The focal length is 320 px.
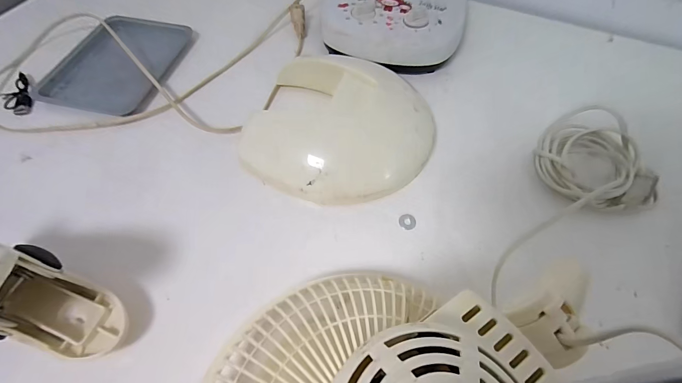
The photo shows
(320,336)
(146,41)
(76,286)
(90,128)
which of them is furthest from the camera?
(146,41)

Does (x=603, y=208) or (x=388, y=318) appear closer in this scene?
(x=388, y=318)

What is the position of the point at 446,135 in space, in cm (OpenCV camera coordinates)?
(11.8, -6.3, 36.1)

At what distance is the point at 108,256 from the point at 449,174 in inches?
12.94

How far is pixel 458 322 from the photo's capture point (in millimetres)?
152

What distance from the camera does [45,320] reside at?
0.827 feet

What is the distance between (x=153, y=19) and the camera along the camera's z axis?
0.47 m

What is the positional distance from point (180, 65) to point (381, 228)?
33.9 cm

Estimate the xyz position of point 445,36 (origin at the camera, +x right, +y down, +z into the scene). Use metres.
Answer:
(0.126, -0.188, 0.390)

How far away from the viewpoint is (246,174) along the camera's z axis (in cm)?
32.7

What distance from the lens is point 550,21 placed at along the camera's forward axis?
18.90 inches

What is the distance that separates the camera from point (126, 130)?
35.4 centimetres

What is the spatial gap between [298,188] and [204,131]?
0.13 metres

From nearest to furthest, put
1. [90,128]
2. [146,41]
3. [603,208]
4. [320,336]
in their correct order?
[320,336] < [603,208] < [90,128] < [146,41]

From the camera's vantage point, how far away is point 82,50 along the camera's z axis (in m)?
0.42

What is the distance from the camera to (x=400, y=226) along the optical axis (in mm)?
306

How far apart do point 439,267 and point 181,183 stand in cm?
26.5

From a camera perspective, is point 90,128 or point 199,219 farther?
point 90,128

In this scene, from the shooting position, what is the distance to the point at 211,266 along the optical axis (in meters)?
0.29

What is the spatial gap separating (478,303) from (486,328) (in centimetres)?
1.1

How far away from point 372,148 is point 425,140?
2.34 inches

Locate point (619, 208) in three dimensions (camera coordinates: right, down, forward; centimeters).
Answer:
(25.7, 1.5, 29.7)

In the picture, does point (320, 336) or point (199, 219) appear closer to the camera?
point (320, 336)
